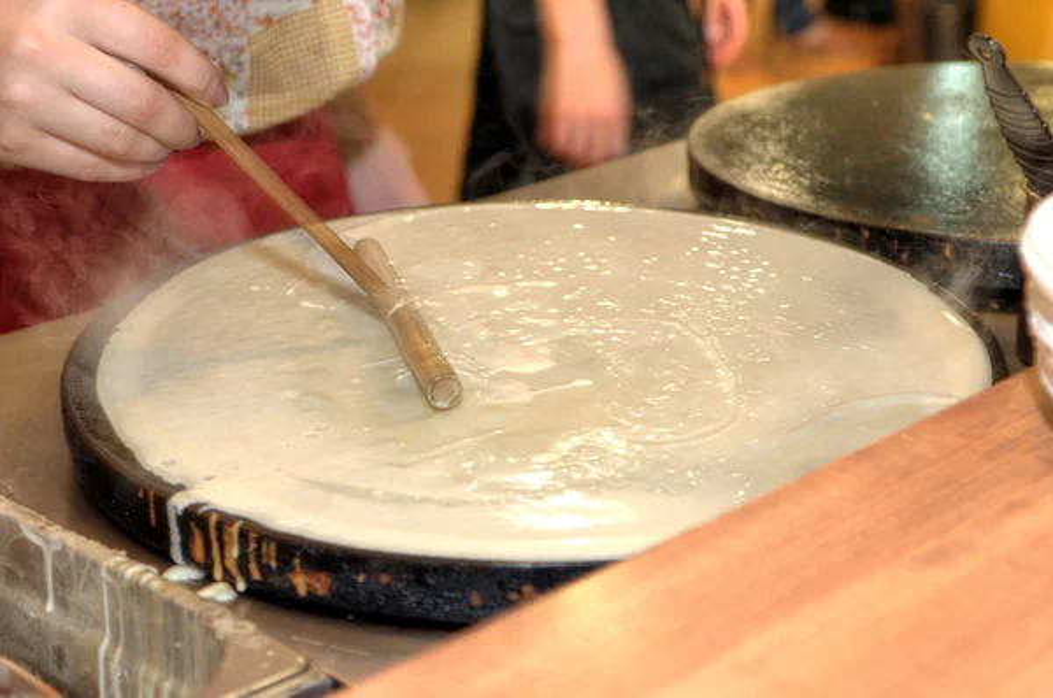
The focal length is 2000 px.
The wooden spreader tool is at a depth of 95.8 centimeters.
Of the round cast iron griddle at (286, 553) and the pale batter on griddle at (543, 367), the one with the larger depth is the pale batter on griddle.
Looking through the camera, the point at (762, 418) is about 84.9 centimeters away.
